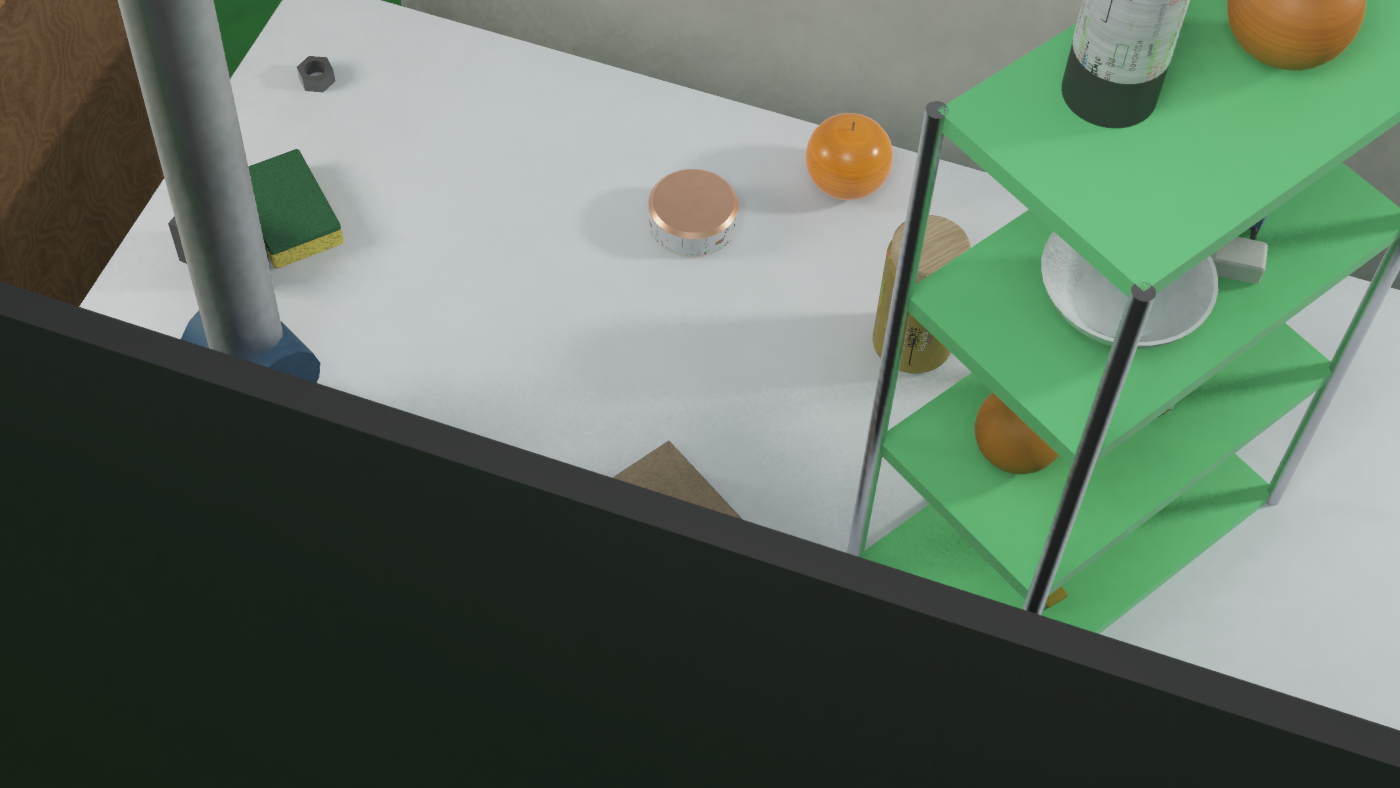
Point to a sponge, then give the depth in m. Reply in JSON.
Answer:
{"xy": [292, 210], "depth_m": 1.889}

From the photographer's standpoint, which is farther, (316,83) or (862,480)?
(316,83)

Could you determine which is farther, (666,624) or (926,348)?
(926,348)

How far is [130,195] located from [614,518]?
4.452 feet

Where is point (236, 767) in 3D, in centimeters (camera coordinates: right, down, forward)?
(-36.9, 29.7, 160.4)

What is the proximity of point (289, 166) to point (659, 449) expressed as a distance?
18.89 inches

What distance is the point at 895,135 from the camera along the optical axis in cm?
231.6

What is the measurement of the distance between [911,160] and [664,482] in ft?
1.537

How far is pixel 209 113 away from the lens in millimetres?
1412

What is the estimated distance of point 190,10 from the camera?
1334mm

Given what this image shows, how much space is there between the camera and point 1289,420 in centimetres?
182.2

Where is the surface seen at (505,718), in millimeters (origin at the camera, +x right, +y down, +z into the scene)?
(-129, 214, 1333)

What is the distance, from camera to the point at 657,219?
188.9 cm

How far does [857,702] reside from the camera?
3.730 ft

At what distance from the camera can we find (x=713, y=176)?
1.917 meters

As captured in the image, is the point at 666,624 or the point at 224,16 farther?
the point at 224,16

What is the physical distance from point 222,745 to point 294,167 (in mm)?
599

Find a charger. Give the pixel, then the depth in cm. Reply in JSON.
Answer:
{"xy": [1242, 259], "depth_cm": 140.2}

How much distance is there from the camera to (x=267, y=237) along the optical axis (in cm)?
187.1
